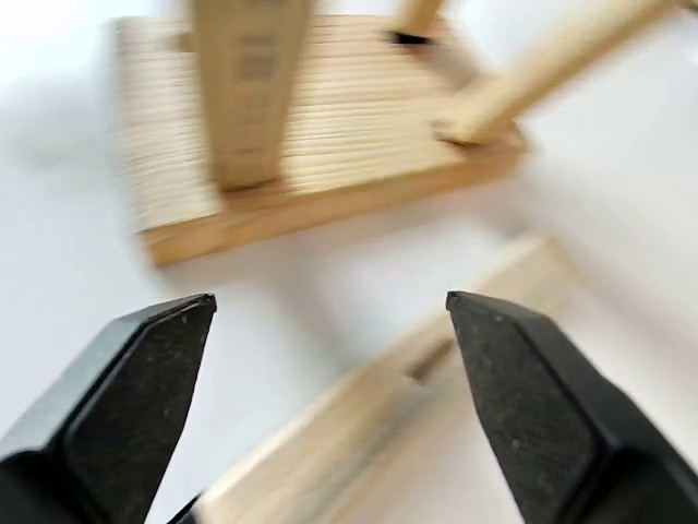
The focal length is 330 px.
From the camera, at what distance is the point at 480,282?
0.566 ft

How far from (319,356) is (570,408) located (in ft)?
0.362

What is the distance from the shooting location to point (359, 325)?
163 mm

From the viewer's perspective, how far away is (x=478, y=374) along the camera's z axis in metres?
0.085

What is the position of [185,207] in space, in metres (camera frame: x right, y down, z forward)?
(-0.067, -0.031, 0.143)

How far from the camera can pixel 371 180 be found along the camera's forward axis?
0.172 metres

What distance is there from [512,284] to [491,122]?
87mm

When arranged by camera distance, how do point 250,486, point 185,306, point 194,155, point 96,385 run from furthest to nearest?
point 194,155, point 250,486, point 185,306, point 96,385

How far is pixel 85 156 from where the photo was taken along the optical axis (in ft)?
0.547

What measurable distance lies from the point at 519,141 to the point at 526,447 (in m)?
0.207

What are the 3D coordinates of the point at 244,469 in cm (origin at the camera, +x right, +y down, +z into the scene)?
(-3.5, 6.8, 12.0)

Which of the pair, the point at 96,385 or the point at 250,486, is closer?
the point at 96,385

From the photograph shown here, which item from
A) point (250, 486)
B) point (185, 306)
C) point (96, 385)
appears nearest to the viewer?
point (96, 385)

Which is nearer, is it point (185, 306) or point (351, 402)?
point (185, 306)

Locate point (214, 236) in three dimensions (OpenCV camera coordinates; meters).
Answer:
(-0.060, -0.021, 0.154)

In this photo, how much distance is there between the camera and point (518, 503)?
6.7 cm

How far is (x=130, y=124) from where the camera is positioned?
6.03 inches

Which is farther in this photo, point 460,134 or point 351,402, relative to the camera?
point 460,134

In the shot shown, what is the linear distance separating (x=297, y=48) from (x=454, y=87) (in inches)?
6.21

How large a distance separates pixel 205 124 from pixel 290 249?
2.77 inches

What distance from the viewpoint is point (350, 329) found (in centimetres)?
16.1

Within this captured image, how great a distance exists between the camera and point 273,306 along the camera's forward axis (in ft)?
0.518

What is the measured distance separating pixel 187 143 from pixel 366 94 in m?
0.107
